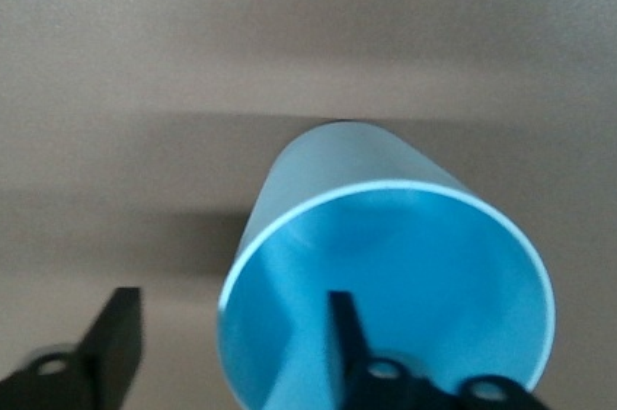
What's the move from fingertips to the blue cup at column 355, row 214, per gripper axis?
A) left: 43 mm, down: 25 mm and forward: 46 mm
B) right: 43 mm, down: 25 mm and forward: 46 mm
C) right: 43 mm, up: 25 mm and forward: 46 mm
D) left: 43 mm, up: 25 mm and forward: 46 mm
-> C
